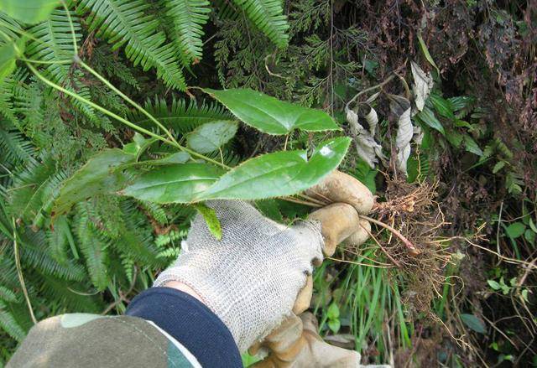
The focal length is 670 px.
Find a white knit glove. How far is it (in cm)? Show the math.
Position in the image: (246, 267)
Opposite edges: (159, 276), (321, 259)
Apparent span = sqrt((321 - 159)**2 + (276 - 259)**2) = 163 px
Real span ~ 11.0 cm
Distance = focal length * real span / apparent span = 670 * 11.0 / 163 = 45.2 cm
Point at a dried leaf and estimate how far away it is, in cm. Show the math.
Position in the image: (402, 129)
Opposite edges: (399, 95), (405, 173)
Apparent span = sqrt((405 - 399)**2 + (173 - 95)**2) = 78 px
Real span ~ 6.5 cm
Distance = focal length * real span / apparent span = 670 * 6.5 / 78 = 55.8 cm
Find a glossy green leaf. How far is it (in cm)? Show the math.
Position in the image: (278, 173)
Opposite edges: (198, 198), (346, 151)
Apparent span = sqrt((346 - 198)**2 + (198 - 151)**2) = 155 px
Real span ~ 8.5 cm
Distance = focal length * real span / apparent span = 670 * 8.5 / 155 = 36.7 cm
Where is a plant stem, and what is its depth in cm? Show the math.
Position in the image: (122, 119)
Opposite edges: (26, 65), (229, 168)
Apparent span = sqrt((229 - 26)**2 + (168 - 65)**2) = 228 px
Real span ~ 13.7 cm
Distance = focal length * real span / apparent span = 670 * 13.7 / 228 = 40.3 cm
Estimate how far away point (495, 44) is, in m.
0.539
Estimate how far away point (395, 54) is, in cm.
55.4
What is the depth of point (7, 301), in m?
0.704
